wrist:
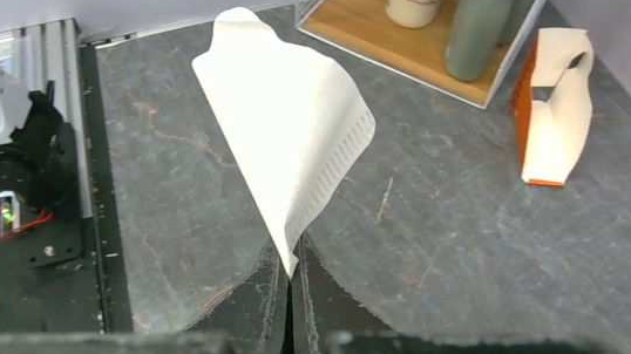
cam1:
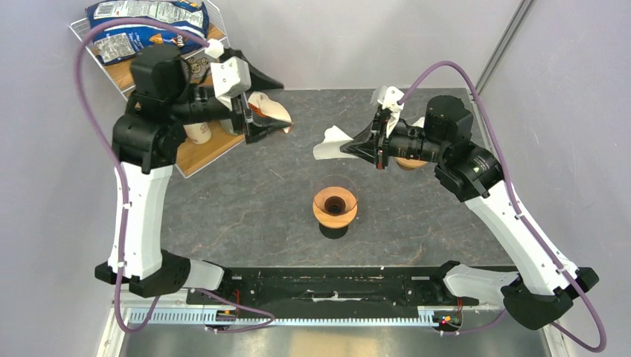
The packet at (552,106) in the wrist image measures 4 inches across.
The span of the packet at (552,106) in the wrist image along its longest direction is 7 inches.
